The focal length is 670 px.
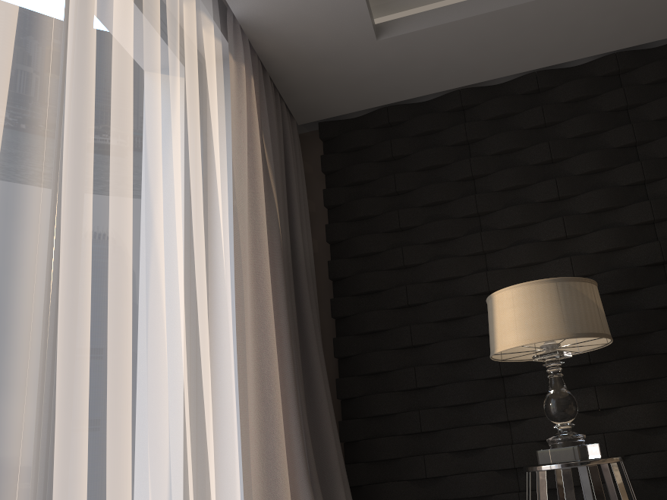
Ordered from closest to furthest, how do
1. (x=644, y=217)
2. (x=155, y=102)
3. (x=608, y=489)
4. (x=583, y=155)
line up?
(x=155, y=102) → (x=608, y=489) → (x=644, y=217) → (x=583, y=155)

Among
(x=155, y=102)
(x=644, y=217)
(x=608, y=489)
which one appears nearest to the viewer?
(x=155, y=102)

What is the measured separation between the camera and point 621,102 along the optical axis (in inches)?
121

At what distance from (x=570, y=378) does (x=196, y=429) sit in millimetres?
1647

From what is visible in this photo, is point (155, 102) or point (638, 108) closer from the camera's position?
point (155, 102)

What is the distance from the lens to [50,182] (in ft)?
4.97

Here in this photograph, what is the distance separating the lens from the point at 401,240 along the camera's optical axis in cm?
337

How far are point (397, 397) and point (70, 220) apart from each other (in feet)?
6.49

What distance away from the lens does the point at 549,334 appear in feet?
7.38

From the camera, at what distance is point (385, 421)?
313 centimetres

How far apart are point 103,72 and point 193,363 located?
0.87m

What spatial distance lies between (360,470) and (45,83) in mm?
2225

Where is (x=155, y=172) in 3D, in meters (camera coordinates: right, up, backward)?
(-0.48, 0.21, -1.92)

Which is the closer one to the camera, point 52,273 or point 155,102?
point 52,273

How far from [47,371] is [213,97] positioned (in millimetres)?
1359

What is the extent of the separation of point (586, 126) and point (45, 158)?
2461 mm

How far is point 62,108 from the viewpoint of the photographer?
158 cm

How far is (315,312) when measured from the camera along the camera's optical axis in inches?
130

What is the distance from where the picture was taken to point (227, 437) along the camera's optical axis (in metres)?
2.27

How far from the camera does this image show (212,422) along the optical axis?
2236 mm

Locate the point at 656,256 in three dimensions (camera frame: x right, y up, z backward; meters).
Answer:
(1.44, -0.03, -2.83)

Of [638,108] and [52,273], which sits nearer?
[52,273]

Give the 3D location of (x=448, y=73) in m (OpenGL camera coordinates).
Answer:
(0.57, 0.89, -3.30)
